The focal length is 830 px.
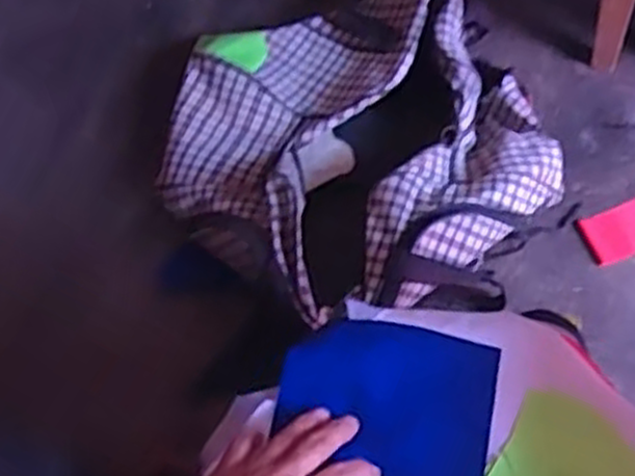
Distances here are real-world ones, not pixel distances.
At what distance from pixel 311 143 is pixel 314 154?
0.013 metres

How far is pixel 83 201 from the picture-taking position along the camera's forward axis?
0.974 meters

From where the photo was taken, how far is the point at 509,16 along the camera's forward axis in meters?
1.122

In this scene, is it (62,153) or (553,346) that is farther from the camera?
(62,153)

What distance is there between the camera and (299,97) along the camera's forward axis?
1008mm

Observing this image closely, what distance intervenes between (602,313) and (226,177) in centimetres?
44.8

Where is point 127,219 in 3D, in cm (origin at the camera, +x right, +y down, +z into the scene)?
(-21.5, -2.1, 97.3)

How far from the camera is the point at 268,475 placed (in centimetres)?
51.4

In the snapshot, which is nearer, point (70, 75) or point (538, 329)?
point (538, 329)

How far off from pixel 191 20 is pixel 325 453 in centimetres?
75.0

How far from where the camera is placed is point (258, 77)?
3.333 feet

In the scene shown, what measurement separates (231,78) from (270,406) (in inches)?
20.63

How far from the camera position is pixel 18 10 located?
3.649ft

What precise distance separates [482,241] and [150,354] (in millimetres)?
386

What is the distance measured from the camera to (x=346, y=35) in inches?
41.30

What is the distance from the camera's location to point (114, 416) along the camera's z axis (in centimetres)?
90.1

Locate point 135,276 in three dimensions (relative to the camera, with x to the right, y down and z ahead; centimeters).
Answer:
(-20.3, 4.4, 96.1)

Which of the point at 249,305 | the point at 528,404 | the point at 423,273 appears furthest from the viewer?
the point at 249,305

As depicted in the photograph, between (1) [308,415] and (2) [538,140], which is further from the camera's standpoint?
(2) [538,140]

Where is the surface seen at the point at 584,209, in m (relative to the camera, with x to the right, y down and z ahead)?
(0.319, -0.034, 0.967)

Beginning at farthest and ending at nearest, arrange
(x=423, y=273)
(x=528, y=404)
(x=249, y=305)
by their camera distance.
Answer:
(x=249, y=305), (x=423, y=273), (x=528, y=404)

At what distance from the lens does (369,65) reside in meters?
1.021

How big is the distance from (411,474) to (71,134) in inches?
24.69
